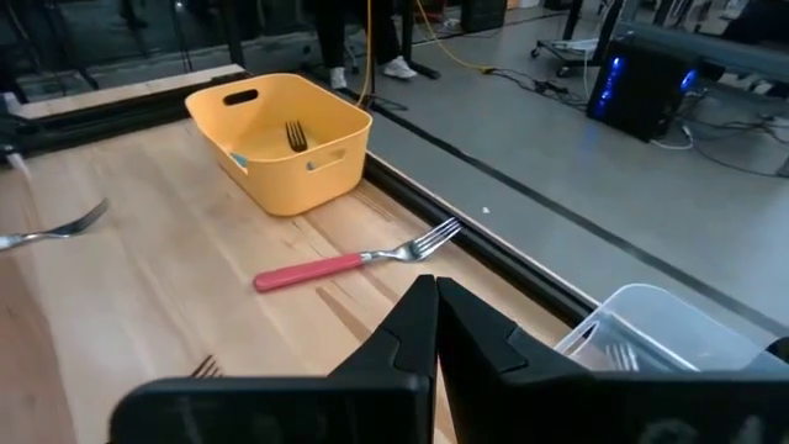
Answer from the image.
Operator: How far must the fingertips go to be at the pink-handled fork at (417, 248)? Tell me briefly.
Robot: About 269 mm from the pink-handled fork.
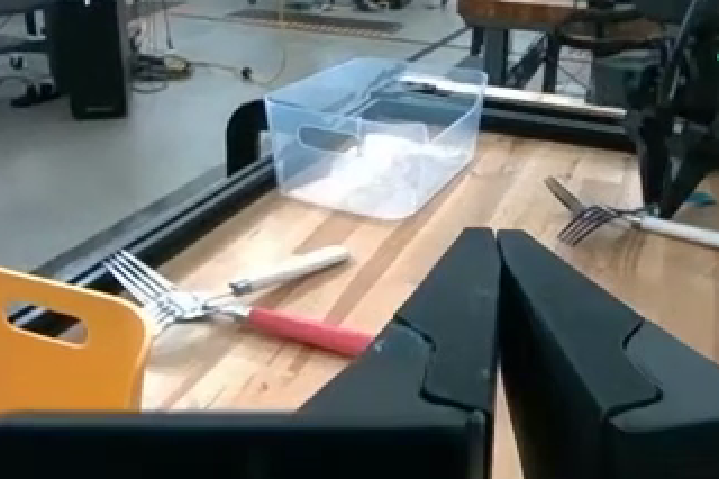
Operator: How far must the fingertips go to be at the red handle at (286, 324)? Tell me briefly.
Robot: About 333 mm from the red handle at (286, 324).
